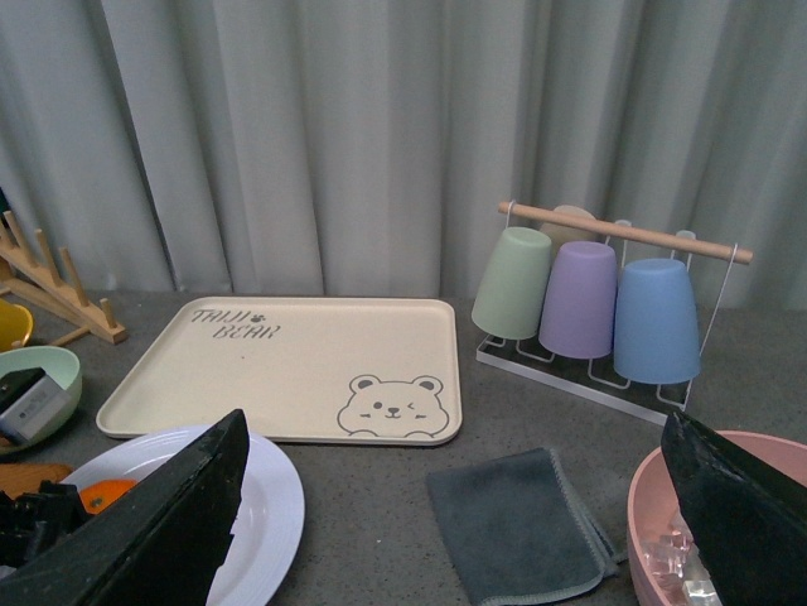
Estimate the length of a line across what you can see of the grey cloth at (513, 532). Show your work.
True size: about 12.2 cm
Opposite edges: (447, 549), (589, 513)
Size in the image = sqrt((589 - 447)^2 + (549 - 513)^2) = 146 px
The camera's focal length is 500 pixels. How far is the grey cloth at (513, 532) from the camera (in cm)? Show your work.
Distance = focal length * true size / size in the image = 500 * 12.2 / 146 = 41.8 cm
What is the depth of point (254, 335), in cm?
67.0
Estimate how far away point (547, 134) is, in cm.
66.6
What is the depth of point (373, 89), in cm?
59.6
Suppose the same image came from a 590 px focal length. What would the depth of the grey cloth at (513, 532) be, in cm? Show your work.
Distance = focal length * true size / size in the image = 590 * 12.2 / 146 = 49.3 cm
